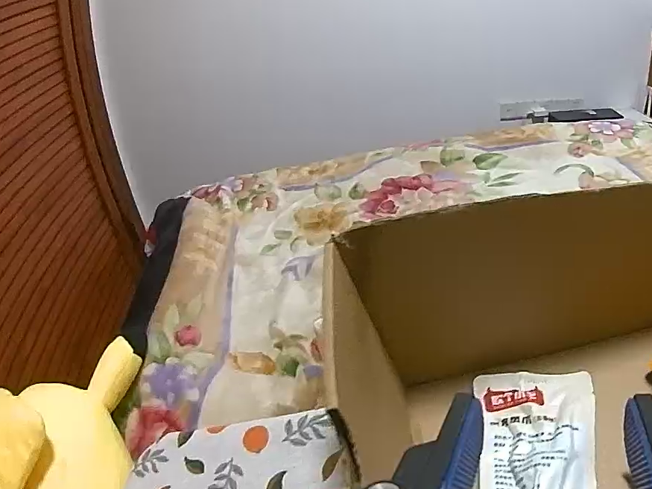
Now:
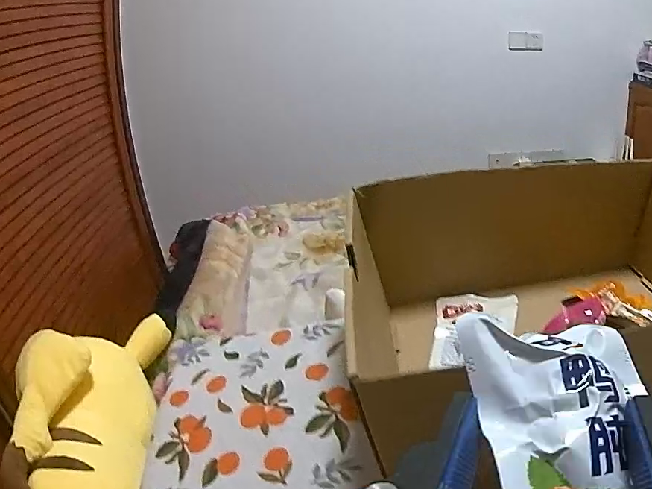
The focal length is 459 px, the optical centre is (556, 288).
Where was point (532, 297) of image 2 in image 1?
[607, 373]
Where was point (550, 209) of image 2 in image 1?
[639, 246]
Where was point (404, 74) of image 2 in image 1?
[408, 19]
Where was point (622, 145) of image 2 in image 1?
[644, 96]
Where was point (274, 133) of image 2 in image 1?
[265, 87]
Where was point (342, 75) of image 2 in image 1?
[339, 21]
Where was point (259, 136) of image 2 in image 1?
[249, 91]
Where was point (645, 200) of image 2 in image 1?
out of view
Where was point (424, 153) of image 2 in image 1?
[430, 102]
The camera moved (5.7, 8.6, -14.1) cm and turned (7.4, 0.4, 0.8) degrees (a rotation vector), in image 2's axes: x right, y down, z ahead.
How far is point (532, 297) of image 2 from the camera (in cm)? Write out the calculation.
In image 1: (607, 373)
Lens distortion: small
With the camera's turn undone = (607, 373) rotated by (-7.4, -0.4, -0.8) degrees = (607, 435)
Shift in y = 435 − 297 = 138 px
Pixels from centre = 435 − 288 = 147 px
Depth = (focal length × move down − pixels from centre × move ahead) ÷ shift = (459 × 8.6 − 147 × (-14.1)) ÷ 138 = (3947.4 − (-2072.7)) ÷ 138 = 6020.1 ÷ 138 = 43.6 cm
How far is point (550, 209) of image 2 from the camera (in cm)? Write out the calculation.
In image 1: (639, 246)
Lens distortion: small
With the camera's turn undone = (639, 246) rotated by (-7.4, -0.4, -0.8) degrees = (635, 304)
Shift in y = 304 − 209 = 95 px
Pixels from centre = 304 − 288 = 16 px
Depth = (focal length × move down − pixels from centre × move ahead) ÷ shift = (459 × 8.6 − 16 × (-14.1)) ÷ 95 = (3947.4 − (-225.6)) ÷ 95 = 4173 ÷ 95 = 43.9 cm
